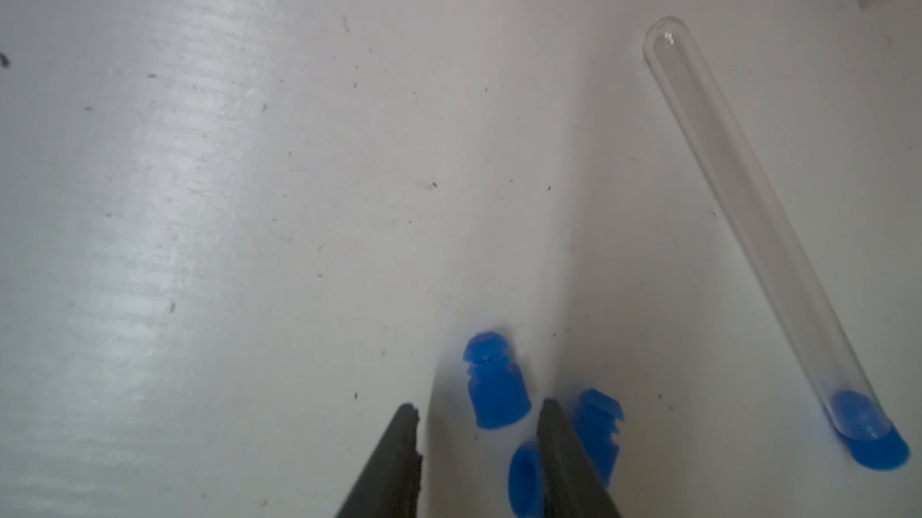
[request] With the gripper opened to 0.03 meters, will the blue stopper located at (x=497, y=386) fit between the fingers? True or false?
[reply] true
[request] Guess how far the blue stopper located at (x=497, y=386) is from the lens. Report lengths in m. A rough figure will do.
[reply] ~0.11 meters
